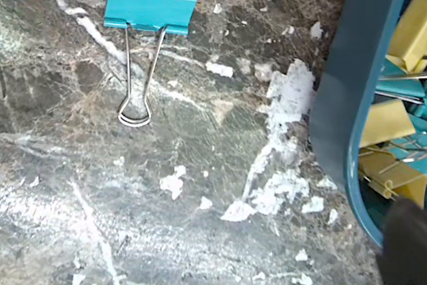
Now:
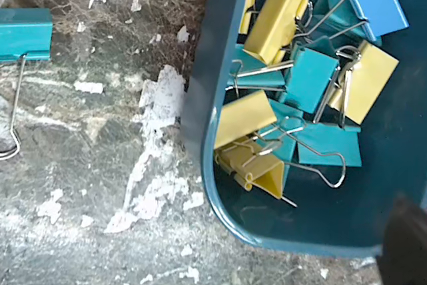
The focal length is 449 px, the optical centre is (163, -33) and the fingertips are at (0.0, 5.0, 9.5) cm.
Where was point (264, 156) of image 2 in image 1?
[405, 166]
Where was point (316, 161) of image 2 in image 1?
out of view
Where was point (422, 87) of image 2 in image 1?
out of view
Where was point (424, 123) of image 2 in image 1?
out of view
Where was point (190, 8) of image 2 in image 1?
[325, 4]
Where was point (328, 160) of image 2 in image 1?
out of view
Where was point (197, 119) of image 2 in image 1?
[334, 118]
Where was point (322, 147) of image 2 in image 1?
out of view
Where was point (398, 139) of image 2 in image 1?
out of view
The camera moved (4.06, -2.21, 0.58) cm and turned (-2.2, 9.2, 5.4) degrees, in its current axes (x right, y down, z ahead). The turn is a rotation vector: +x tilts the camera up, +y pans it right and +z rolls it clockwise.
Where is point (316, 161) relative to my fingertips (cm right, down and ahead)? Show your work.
In image 1: out of view, so can't triangulate
Depth ≈ 30.5 cm
Right of the camera ≈ 10.5 cm
Down from the camera ≈ 12.3 cm
From the fingertips = (right, down, depth) − fingertips = (10.5, 12.3, 30.5) − (0.0, 5.0, 9.5) = (10.5, 7.3, 21.0) cm
Would the fingertips close on that exact spot? no
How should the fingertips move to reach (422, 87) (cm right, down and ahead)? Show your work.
In image 1: out of view, so can't triangulate
Depth ≈ 29.7 cm
Right of the camera ≈ 17.2 cm
Down from the camera ≈ 7.4 cm
From the fingertips = (right, down, depth) − fingertips = (17.2, 7.4, 29.7) − (0.0, 5.0, 9.5) = (17.2, 2.4, 20.2) cm
Would the fingertips close on that exact spot? no
